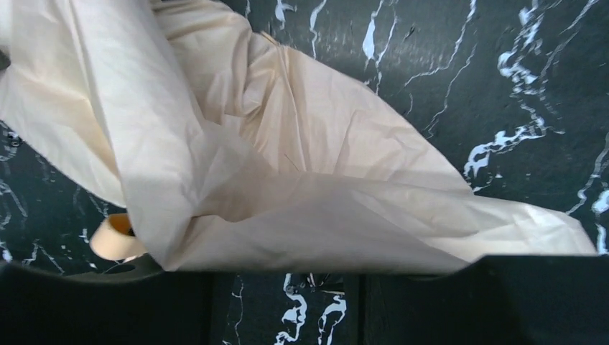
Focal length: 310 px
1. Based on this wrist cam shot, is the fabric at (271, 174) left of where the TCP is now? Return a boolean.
true
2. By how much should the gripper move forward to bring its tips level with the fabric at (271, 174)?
about 64 mm
